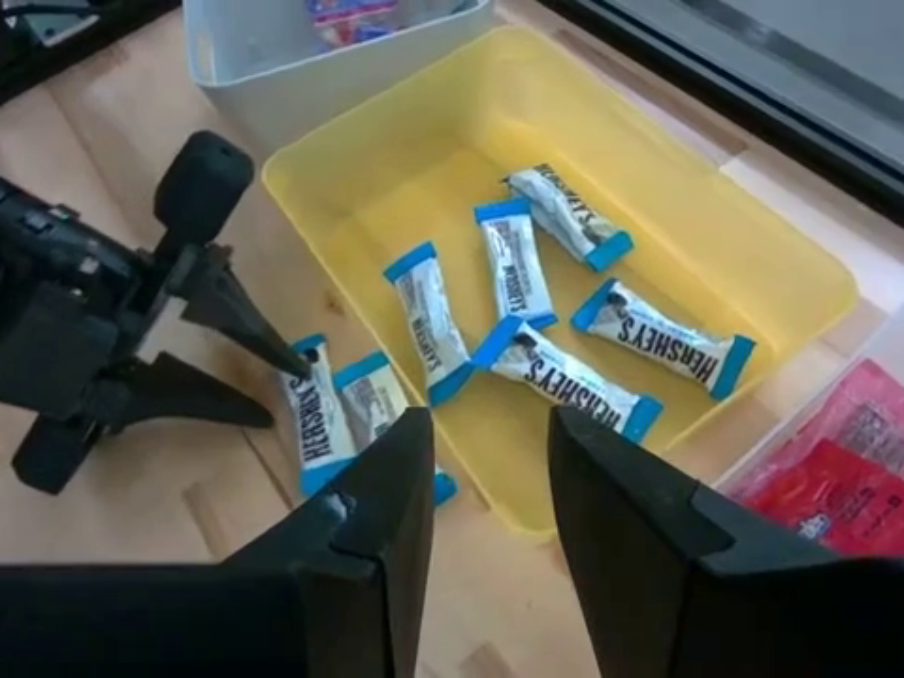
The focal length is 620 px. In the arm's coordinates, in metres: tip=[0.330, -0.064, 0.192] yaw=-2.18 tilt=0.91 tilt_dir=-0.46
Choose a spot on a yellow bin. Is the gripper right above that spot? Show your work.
Yellow bin: pixel (791, 283)
Going straight down, the gripper lands at: (548, 596)
Offset right in the picture ≈ 0.129 m
Offset up in the picture ≈ 0.134 m
Picture right, in the arm's axes = (cos(yaw), sin(yaw)) = (cos(-2.18), sin(-2.18)) = (-0.572, -0.820)
Picture up, in the arm's axes = (-sin(yaw), cos(yaw)) = (0.820, -0.572)
Move = offset right × picture right + offset up × picture up = 0.129 × (-0.572, -0.820) + 0.134 × (0.820, -0.572) = (0.036, -0.182) m
Goal = tip + move = (0.330, -0.064) + (0.036, -0.182) = (0.366, -0.246) m
Distance to move = √(0.036² + (-0.182)²) = 0.186 m
Lined up (within 0.02 m)? 0.186 ≥ 0.02, so no
